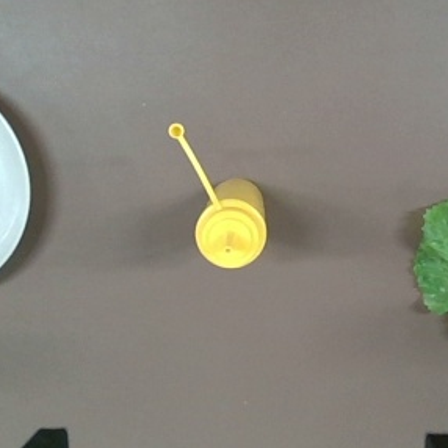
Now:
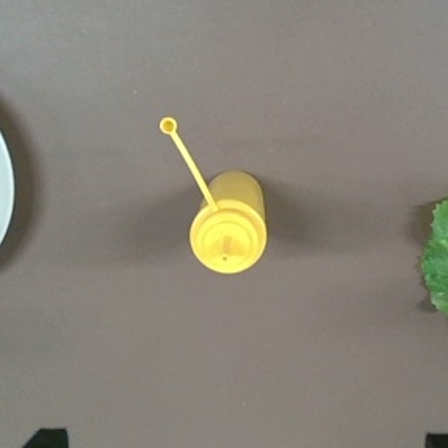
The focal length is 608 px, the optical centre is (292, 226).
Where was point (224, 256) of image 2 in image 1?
[227, 248]
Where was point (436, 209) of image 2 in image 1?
[426, 213]
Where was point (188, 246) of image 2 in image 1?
[194, 244]
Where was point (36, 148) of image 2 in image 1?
[51, 157]
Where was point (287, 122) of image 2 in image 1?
[286, 133]
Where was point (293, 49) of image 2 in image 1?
[292, 65]
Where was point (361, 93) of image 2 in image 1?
[355, 105]
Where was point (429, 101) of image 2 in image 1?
[420, 112]
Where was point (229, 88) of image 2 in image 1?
[232, 101]
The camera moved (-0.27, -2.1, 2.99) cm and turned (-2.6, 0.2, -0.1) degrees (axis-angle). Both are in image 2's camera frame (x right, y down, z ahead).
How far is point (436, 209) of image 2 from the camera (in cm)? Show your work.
In image 1: (426, 213)
Lens distortion: small
Without the rotation = (426, 213) rotated by (2.6, -0.2, 0.1) degrees = (424, 186)
Parallax in y = 186 − 209 = -23 px
Pixels from centre = 186 − 226 = -40 px
Depth = (focal length × move down − pixels from centre × move ahead) ÷ parallax = (608 × (-2.1) − (-40) × 2.99) ÷ (-23) = (-1276.8 − (-119.6)) ÷ (-23) = -1157.2 ÷ (-23) = 50.3 cm
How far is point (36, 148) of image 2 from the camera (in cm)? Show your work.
In image 1: (51, 157)
Lens distortion: small
Without the rotation = (51, 157) rotated by (2.6, -0.2, 0.1) degrees = (47, 128)
Parallax in y = 128 − 148 = -20 px
Pixels from centre = 128 − 226 = -98 px
Depth = (focal length × move down − pixels from centre × move ahead) ÷ parallax = (608 × (-2.1) − (-98) × 2.99) ÷ (-20) = (-1276.8 − (-293.02)) ÷ (-20) = -983.78 ÷ (-20) = 49.2 cm
